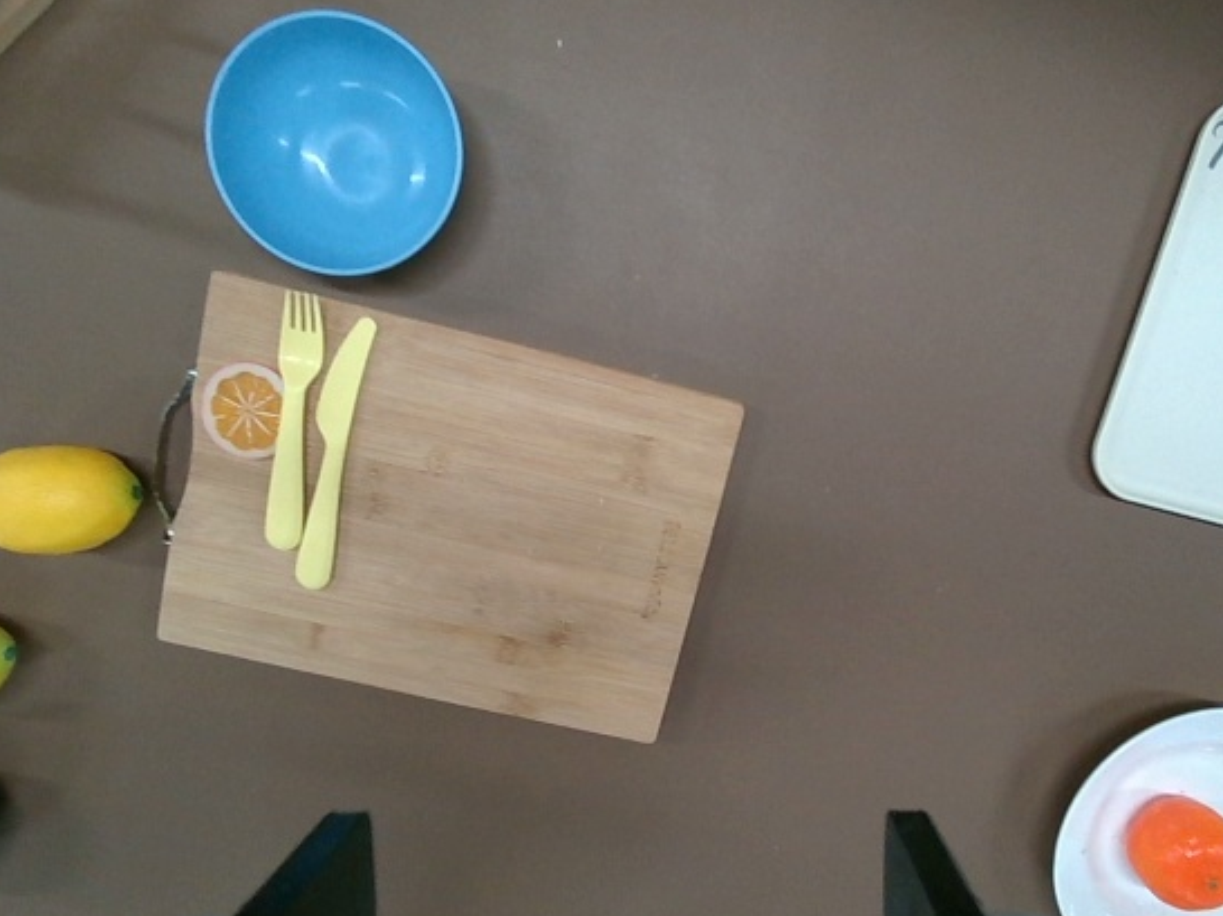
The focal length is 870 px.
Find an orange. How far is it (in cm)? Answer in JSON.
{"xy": [1183, 849], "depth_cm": 59.7}
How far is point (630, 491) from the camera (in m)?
0.555
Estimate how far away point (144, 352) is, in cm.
52.5
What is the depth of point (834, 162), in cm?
53.6
